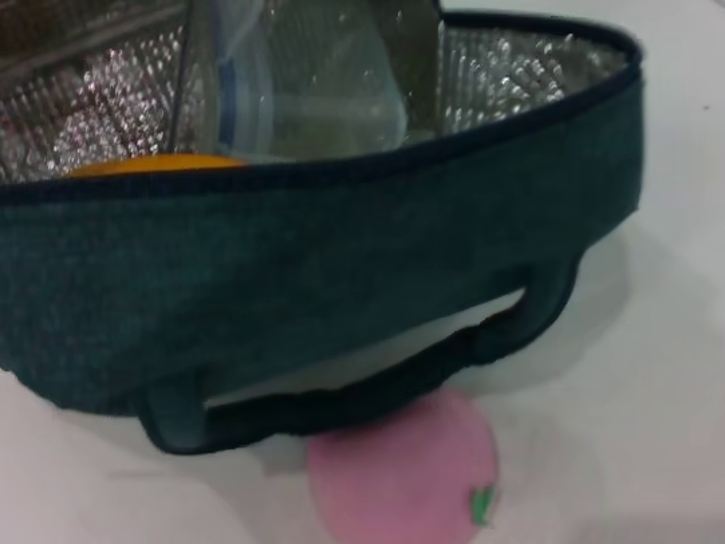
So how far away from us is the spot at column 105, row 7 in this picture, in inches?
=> 13.7 inches
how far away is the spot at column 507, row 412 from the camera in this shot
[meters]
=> 0.337 meters
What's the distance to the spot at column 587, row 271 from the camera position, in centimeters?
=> 37.5 centimeters
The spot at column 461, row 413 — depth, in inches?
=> 13.2 inches
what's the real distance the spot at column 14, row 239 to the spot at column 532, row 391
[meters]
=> 0.223 meters
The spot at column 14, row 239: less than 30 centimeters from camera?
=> yes
